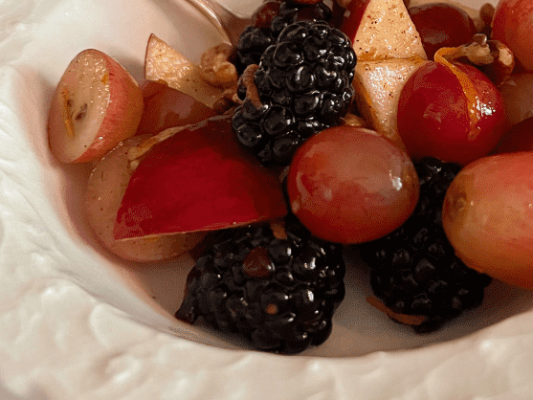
In reality, the apple chunk at (197, 186) is 17 mm wide.
A ruler laid along the apple chunk at (197, 186) would read about 25 mm.
To fit around the halved grape at (351, 185), the fingers should spread 18 mm.
Measured from the camera, the halved grape at (351, 185) is 193 mm away.
The red grape at (520, 218) has a depth from the camera of 188 mm.
Measured across, the blackberry at (424, 259) comes to 20 mm.
